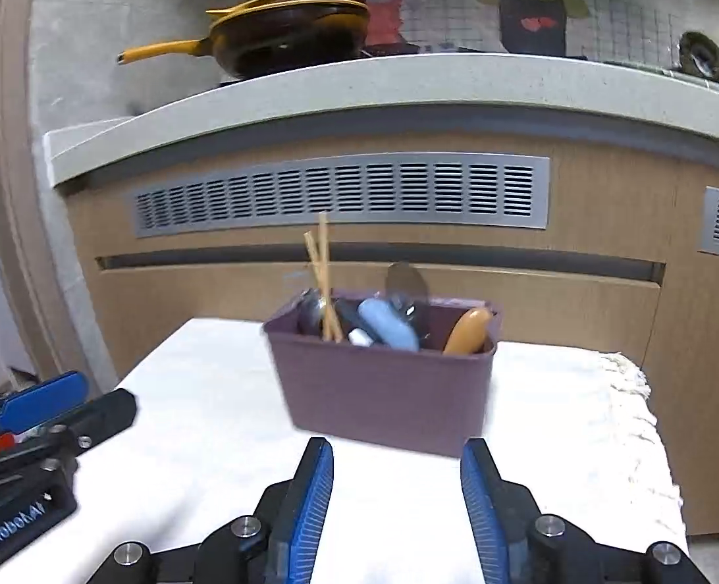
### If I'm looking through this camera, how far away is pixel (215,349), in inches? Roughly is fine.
20 inches.

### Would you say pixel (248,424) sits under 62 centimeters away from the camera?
Yep.

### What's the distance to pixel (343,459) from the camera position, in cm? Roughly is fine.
32 centimeters.

